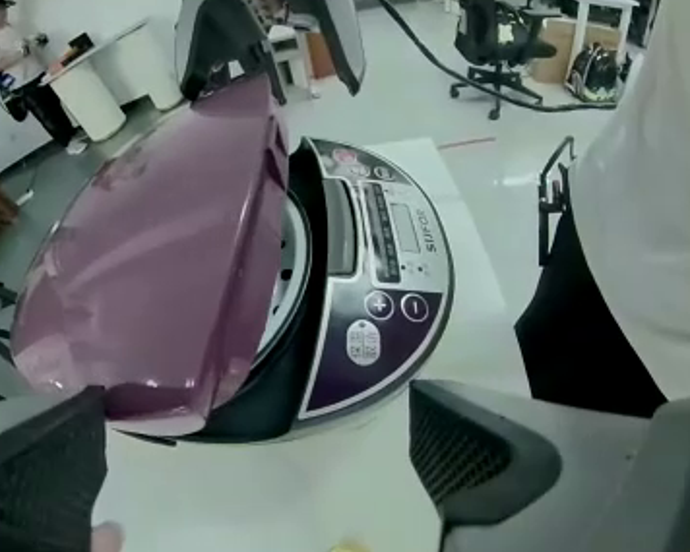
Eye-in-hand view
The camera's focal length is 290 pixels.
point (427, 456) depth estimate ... 0.08 m
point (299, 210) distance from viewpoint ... 0.23 m
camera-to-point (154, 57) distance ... 1.56 m
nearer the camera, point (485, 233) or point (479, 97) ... Point (485, 233)
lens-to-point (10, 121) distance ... 1.52 m
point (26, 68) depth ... 1.15 m
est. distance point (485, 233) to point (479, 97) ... 1.18 m
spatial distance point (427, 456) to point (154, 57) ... 2.71 m
